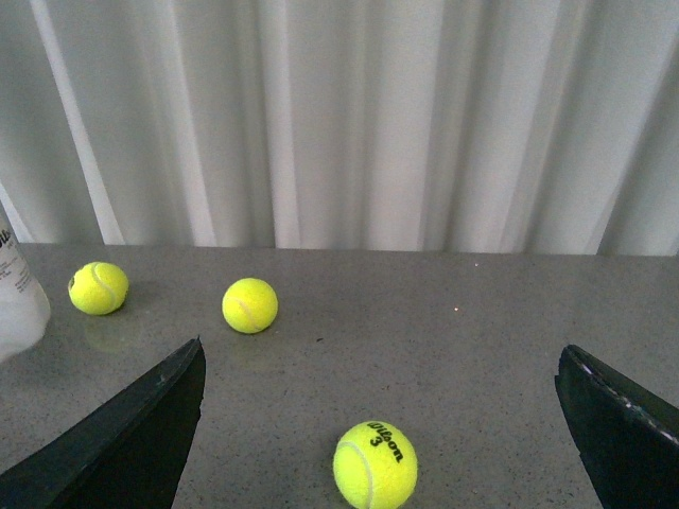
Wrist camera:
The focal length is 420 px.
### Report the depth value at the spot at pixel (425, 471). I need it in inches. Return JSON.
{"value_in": 15}

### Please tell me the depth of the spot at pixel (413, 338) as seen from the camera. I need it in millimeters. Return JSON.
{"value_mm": 522}

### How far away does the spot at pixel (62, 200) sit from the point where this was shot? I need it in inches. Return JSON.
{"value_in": 28}

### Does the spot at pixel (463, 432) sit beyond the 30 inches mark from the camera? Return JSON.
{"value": false}

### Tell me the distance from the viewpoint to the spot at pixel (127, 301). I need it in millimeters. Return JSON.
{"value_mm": 576}

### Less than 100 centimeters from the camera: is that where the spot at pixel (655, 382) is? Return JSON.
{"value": true}

